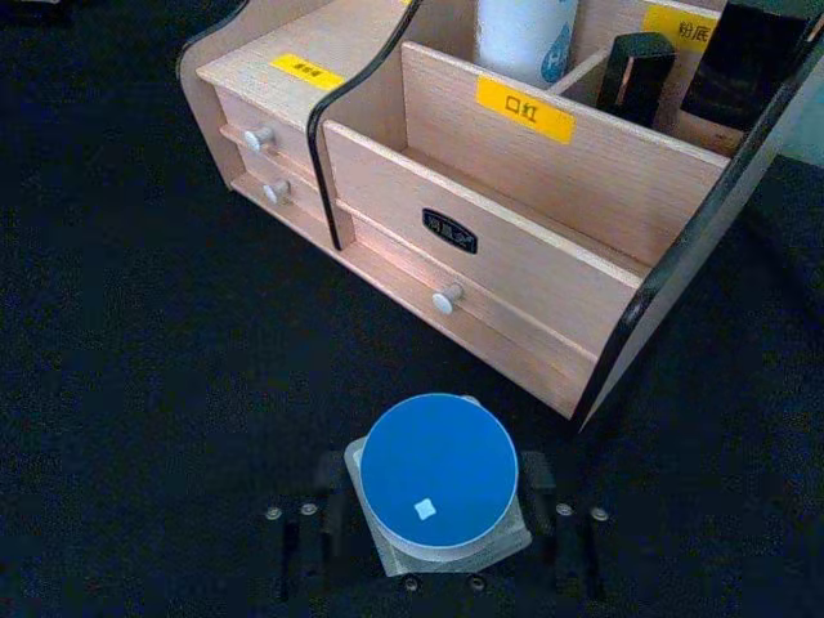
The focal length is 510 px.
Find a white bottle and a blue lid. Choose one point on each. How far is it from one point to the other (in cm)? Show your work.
White bottle: at (524, 35), depth ≈ 22.1 cm
Blue lid: at (439, 462), depth ≈ 14.9 cm
Difference across the image ≈ 17.1 cm
Depth difference = 22.1 - 14.9 = 7.2 cm
Distance = √(difference across the image² + depth difference²) = √(17.1² + 7.2²) = 18.6 cm
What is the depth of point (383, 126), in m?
0.270
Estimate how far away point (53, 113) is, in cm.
42.7
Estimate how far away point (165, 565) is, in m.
0.210
